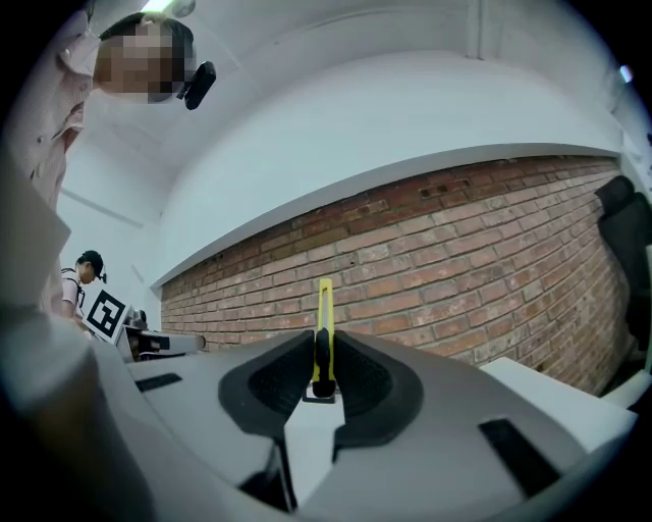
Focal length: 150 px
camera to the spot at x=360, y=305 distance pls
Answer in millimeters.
Around 481 mm.
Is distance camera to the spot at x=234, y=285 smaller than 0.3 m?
No.
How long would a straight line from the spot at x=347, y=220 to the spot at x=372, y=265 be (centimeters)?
Around 19.9 cm.
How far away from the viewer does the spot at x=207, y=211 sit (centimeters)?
Around 74.6 cm.
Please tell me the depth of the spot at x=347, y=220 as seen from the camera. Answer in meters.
Around 0.576 m.
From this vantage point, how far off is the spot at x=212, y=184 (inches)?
Around 32.7 in.
